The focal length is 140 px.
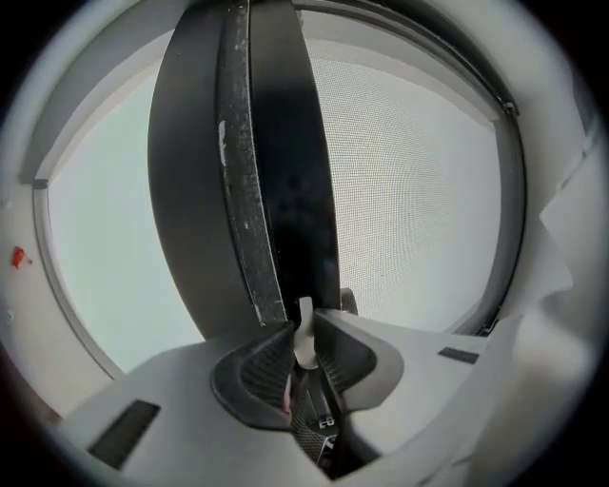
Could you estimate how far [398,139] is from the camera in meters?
0.23

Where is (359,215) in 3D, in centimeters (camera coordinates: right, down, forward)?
(10.1, -5.1, 25.3)

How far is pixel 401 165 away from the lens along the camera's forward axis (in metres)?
0.24

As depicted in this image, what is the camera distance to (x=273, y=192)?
3.47 inches

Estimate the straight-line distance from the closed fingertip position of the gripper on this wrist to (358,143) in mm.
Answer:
274

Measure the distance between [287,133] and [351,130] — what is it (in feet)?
0.69

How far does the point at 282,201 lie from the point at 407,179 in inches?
11.99

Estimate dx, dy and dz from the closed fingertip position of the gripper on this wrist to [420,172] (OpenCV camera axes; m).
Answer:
(0.253, -0.213, 0.145)

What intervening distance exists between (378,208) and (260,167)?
244mm

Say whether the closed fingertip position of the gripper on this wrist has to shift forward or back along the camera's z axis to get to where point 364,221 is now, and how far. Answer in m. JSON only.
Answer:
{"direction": "forward", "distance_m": 0.148}

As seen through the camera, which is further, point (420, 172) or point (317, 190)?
point (420, 172)

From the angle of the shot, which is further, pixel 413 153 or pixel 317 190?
pixel 413 153

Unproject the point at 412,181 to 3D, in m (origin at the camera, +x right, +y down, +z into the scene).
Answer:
(0.235, -0.135, 0.256)

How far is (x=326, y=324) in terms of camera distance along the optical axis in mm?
85

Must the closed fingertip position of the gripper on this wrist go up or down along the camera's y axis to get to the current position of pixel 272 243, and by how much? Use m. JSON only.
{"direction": "up", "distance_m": 0.053}

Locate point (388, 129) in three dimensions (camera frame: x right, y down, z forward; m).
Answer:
(0.170, -0.230, 0.221)

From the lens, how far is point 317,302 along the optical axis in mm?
105

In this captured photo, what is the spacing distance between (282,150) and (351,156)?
0.645ft

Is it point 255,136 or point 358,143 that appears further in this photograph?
point 358,143

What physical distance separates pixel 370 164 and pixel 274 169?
228 millimetres

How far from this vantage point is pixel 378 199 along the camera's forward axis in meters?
0.25

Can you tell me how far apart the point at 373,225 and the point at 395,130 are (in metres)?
0.21

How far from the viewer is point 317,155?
0.08 metres

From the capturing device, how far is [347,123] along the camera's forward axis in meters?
0.21

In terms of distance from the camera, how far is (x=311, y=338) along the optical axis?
3.96 inches
